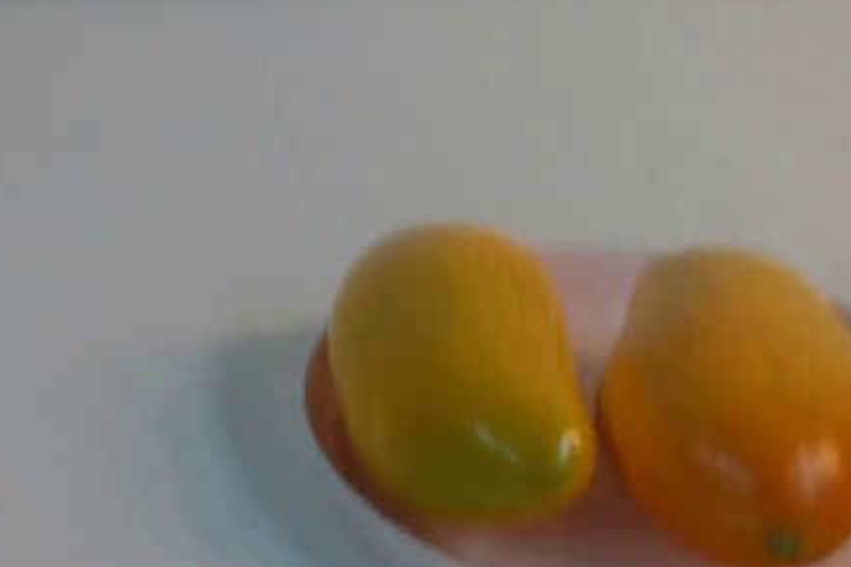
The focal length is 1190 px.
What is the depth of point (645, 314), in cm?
31.6
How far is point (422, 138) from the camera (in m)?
0.523
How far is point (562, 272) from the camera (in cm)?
40.6
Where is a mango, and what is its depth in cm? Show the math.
Position in the image: (465, 422)
Edge pixels: (341, 407), (570, 348)
Size in pixels = √((570 - 341)² + (407 - 348)²) = 236 px
Real size ≈ 6.1 cm
Depth = focal length × real size / size in pixels = 1190 × 6.1 / 236 = 30.8 cm
